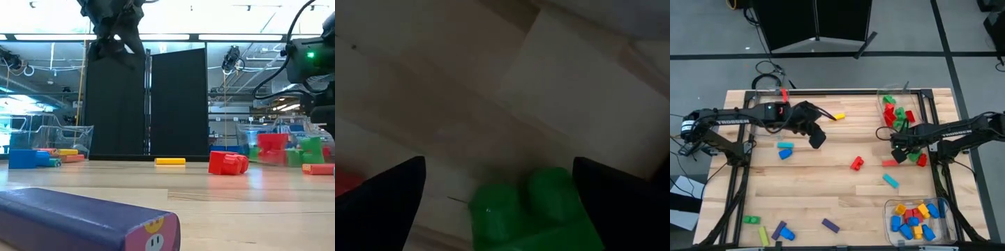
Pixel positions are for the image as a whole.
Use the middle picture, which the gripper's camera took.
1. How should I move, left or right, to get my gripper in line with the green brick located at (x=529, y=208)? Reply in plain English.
To center on the green brick located at (x=529, y=208), the arm must translate right.
